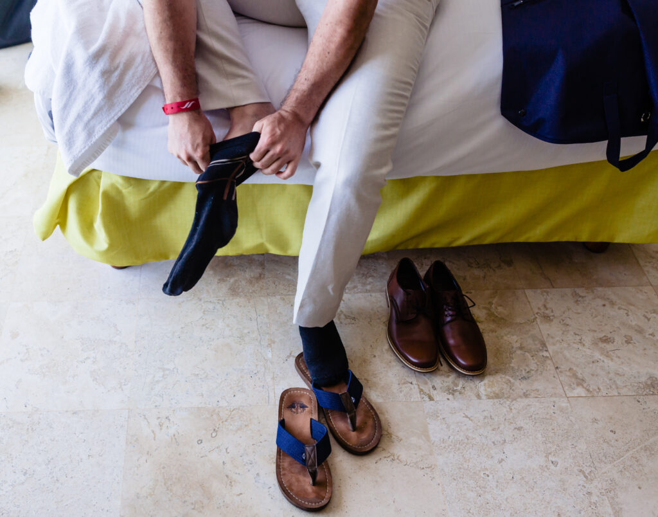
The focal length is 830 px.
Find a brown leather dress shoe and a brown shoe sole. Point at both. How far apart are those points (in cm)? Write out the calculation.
Brown leather dress shoe: pixel (455, 322), depth ≈ 181.2 cm
Brown shoe sole: pixel (291, 467), depth ≈ 161.1 cm
Gap in the image plane ≈ 44.2 cm
Depth gap = 181.2 - 161.1 = 20.1 cm
Distance = √(gap in the image plane² + depth gap²) = √(44.2² + 20.1²) = 48.6 cm
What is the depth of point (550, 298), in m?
1.94
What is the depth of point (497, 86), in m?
1.67
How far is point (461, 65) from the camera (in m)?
1.67
